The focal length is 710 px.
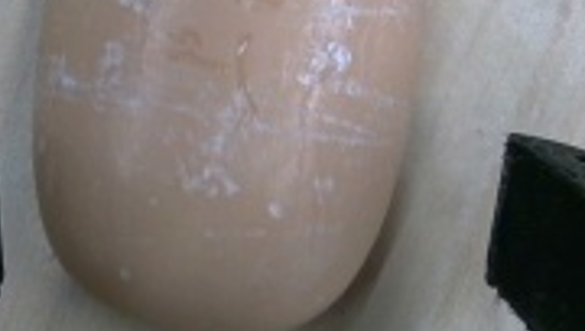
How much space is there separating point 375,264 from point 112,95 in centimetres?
5.7

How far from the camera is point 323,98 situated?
9.9cm

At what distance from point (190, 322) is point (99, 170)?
2.7 cm

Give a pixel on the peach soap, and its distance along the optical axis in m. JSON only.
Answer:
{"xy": [229, 37], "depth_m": 0.097}

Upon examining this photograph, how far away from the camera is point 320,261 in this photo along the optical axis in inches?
4.07

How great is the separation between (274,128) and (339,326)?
0.04 meters

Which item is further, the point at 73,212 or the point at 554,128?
the point at 554,128

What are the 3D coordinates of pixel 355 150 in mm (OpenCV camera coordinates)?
(8, -2, 102)

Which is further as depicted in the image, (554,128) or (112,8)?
(554,128)

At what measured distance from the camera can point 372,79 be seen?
4.01 inches

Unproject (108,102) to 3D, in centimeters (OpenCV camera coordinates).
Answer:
(-2.6, -0.9, 9.7)

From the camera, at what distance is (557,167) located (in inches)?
3.52

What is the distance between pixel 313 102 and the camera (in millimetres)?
99

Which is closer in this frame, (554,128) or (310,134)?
(310,134)

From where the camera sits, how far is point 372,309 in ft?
0.42

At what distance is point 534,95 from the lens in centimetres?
13.0

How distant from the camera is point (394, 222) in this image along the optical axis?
127 mm
